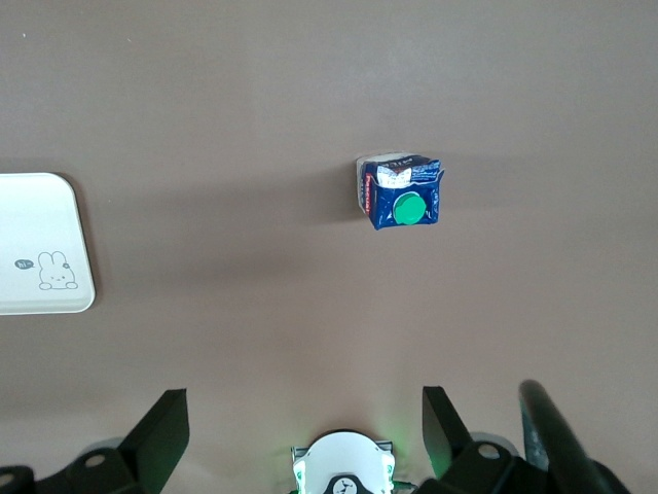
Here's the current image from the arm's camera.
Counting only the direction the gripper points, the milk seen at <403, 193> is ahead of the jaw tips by 0.24 metres.
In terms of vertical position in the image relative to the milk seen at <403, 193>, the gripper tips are further down.
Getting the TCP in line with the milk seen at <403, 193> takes 0.08 metres right and 0.09 metres up.
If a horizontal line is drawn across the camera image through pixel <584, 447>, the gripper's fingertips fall above it.
